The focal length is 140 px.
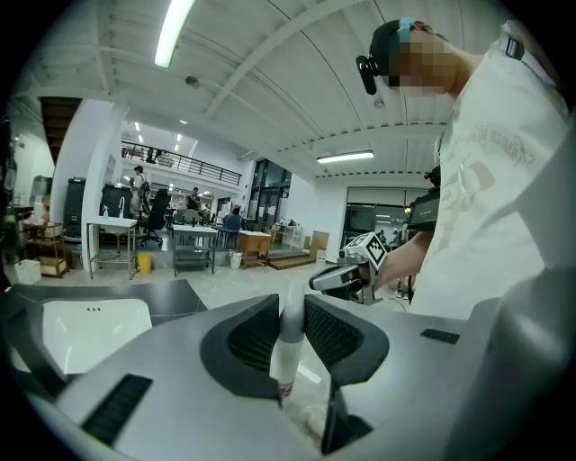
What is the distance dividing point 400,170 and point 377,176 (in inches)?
27.14

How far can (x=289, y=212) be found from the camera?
17.568ft

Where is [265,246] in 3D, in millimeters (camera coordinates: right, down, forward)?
(-533, 374, 3026)

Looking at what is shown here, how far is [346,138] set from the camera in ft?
7.173

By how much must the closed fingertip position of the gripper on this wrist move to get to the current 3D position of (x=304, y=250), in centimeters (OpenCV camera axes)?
(51.0, 67.3, 452.2)

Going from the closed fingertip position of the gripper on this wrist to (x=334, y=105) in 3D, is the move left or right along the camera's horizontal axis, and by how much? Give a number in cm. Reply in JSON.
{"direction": "right", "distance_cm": 64.6}

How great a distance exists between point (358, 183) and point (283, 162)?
2343 mm

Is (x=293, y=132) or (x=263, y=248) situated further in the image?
(x=263, y=248)

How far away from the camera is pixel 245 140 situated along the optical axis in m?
2.581

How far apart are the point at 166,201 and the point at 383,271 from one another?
132.01 inches

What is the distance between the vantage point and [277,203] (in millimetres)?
5666

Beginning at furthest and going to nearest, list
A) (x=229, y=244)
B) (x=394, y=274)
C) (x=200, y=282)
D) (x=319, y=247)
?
1. (x=319, y=247)
2. (x=229, y=244)
3. (x=200, y=282)
4. (x=394, y=274)

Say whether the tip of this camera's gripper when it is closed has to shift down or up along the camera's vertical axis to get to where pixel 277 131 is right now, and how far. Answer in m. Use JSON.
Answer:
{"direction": "up", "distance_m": 2.017}

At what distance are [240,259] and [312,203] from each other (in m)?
3.163

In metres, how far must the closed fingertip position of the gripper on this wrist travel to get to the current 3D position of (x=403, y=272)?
0.324

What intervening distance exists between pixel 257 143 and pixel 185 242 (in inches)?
107.15

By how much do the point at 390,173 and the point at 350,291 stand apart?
4.301 metres

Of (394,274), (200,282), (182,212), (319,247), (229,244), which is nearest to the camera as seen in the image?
(394,274)

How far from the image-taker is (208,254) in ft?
7.906

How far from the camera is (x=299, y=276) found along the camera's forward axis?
9.091ft

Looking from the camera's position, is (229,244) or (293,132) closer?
(293,132)

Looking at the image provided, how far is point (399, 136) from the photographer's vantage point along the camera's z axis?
5.593 ft

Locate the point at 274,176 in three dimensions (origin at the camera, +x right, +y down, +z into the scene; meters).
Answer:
(-0.656, -2.409, 5.840)

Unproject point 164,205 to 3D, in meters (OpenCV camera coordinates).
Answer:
(-2.487, -0.477, 2.119)

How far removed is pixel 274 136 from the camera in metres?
2.540

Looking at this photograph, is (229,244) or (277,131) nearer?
(277,131)

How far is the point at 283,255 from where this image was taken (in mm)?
3687
